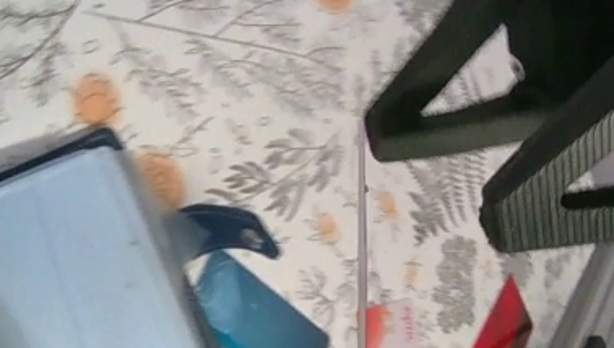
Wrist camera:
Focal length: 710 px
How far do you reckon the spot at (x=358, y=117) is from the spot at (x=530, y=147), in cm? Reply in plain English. Straight-line distance, the spot at (x=358, y=117) to the spot at (x=530, y=147): 26.2 cm.
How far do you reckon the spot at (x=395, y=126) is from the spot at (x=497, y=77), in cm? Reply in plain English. Straight-line distance, the spot at (x=395, y=126) to the spot at (x=497, y=77): 39.4 cm.
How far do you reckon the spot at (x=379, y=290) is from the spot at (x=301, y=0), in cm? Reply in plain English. Straight-line distance, the spot at (x=379, y=290) to the spot at (x=301, y=0): 16.0 cm.
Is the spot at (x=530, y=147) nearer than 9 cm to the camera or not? no
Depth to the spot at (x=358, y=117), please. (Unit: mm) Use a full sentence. Looking through the camera, the spot at (x=358, y=117) is about 394 mm away.
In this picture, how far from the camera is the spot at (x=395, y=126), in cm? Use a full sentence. The spot at (x=395, y=126) lies at roughly 17.5 cm from the camera.
